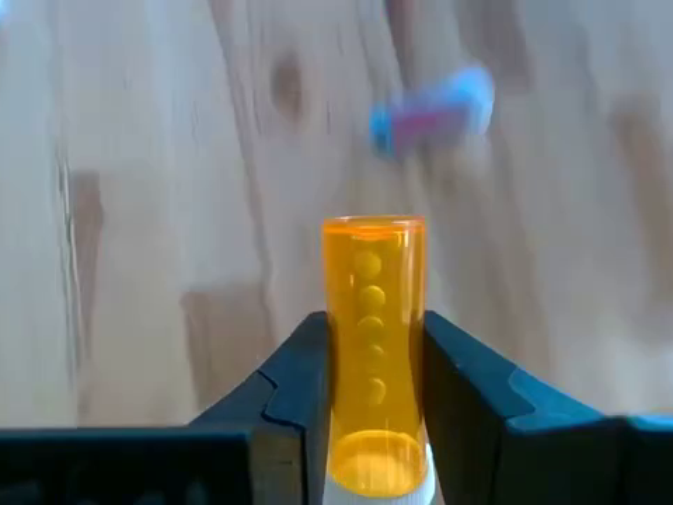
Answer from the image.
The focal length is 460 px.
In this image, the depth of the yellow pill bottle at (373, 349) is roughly 0.092 m.
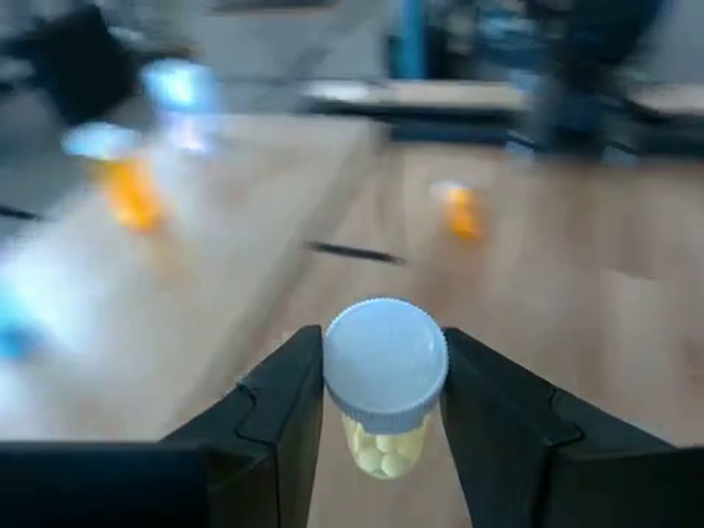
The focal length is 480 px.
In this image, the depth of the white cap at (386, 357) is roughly 0.095 m.
